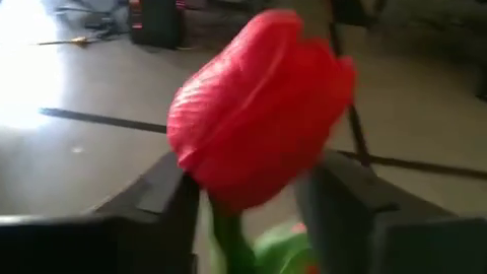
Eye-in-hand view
Query: What distance is the red tulip at <257, 108> from the camera at? A rough figure will do.
Result: about 3 inches
